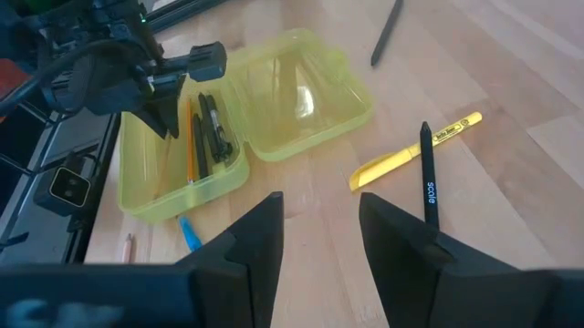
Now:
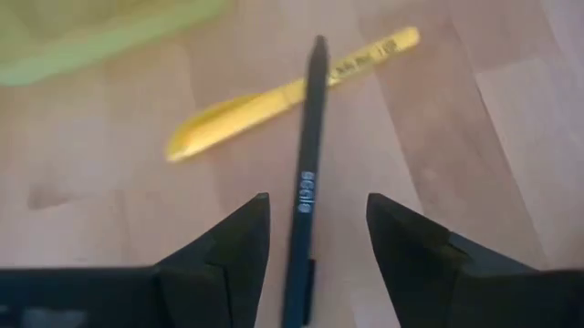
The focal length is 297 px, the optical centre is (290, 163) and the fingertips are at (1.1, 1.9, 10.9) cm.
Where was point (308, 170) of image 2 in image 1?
[430, 181]
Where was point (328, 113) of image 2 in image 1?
[436, 159]
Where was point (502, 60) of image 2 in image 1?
[542, 120]
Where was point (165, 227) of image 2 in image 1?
[350, 225]
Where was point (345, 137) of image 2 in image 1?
[449, 169]
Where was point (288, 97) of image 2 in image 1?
[411, 153]
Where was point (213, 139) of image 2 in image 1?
[372, 178]
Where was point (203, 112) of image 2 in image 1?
[365, 164]
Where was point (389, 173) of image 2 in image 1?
[482, 186]
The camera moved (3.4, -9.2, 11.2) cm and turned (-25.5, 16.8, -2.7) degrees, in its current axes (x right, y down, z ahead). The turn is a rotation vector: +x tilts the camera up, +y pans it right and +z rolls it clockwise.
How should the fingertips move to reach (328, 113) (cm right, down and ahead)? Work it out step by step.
Same point in image 1: (436, 159)
Lens distortion: small
With the camera's turn undone = (436, 159) rotated by (25.5, -16.8, 2.7) degrees = (350, 28)
Shift in y = 28 - 113 = -85 px
Pixels from centre = 28 - 163 = -135 px
Depth = (focal length * move down - pixels from centre * move ahead) / shift = (297 * (-9.2) - (-135) * 11.2) / (-85) = (-2732.4 - (-1512)) / (-85) = -1220.4 / (-85) = 14.4 cm
Right of the camera = (x - centre x) * depth / focal length = (328 - 290) * 14.4 / 297 = 1.8 cm
Down from the camera = (y - centre y) * depth / focal length = (113 - 163) * 14.4 / 297 = -2.4 cm
From the fingertips = (right, down, depth) - fingertips = (1.8, -2.4, 14.4) - (1.1, 1.9, 10.9) = (0.7, -4.3, 3.5) cm
Is that point where the fingertips would close? no
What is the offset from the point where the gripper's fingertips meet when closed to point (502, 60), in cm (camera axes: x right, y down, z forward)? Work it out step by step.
Same point in image 1: (542, 120)
Lens distortion: small
With the camera's turn undone = (542, 120) rotated by (25.5, -16.8, 2.7) degrees = (448, -1)
Shift in y = -1 - 60 = -61 px
Pixels from centre = -1 - 163 = -164 px
Depth = (focal length * move down - pixels from centre * move ahead) / shift = (297 * (-9.2) - (-164) * 11.2) / (-61) = (-2732.4 - (-1836.8)) / (-61) = -895.6 / (-61) = 14.7 cm
Right of the camera ≈ 10.7 cm
Down from the camera ≈ -5.1 cm
From the fingertips = (right, down, depth) - fingertips = (10.7, -5.1, 14.7) - (1.1, 1.9, 10.9) = (9.6, -7.0, 3.8) cm
Is that point where the fingertips would close? no
